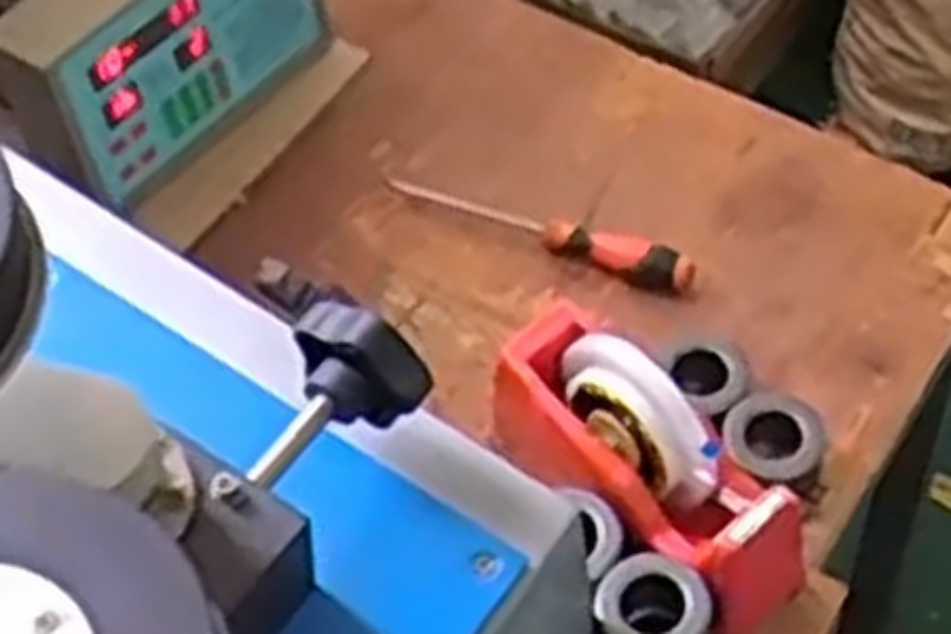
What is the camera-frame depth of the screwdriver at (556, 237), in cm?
108.7
